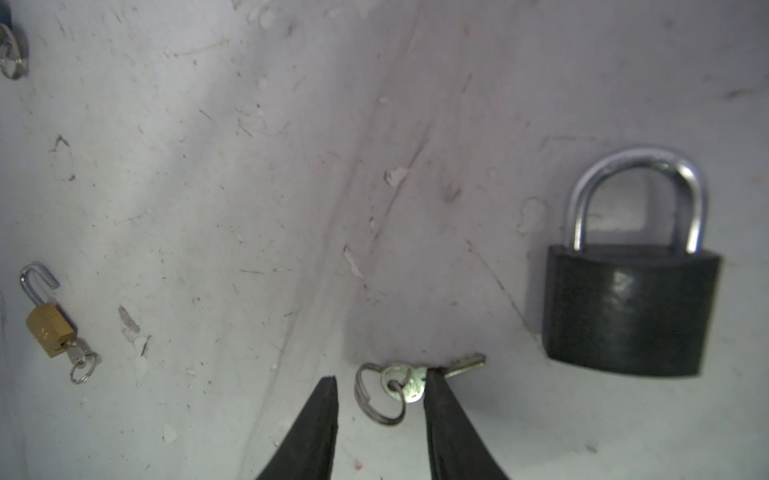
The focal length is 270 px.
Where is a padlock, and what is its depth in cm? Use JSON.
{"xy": [629, 297], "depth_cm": 6.3}
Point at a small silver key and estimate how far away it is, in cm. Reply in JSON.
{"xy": [409, 375], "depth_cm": 10.0}
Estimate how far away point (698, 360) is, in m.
0.063
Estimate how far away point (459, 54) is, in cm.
7.3
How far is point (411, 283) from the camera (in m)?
0.092
